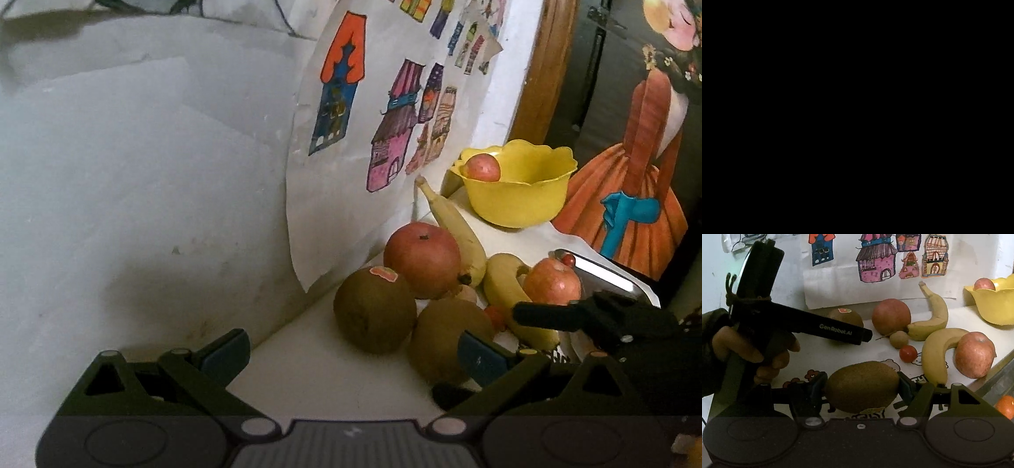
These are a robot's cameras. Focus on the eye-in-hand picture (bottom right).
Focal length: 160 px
the kiwi @ <862, 386> width (centimeters): 5.5
depth of the kiwi @ <862, 386> (centimeters): 10.7
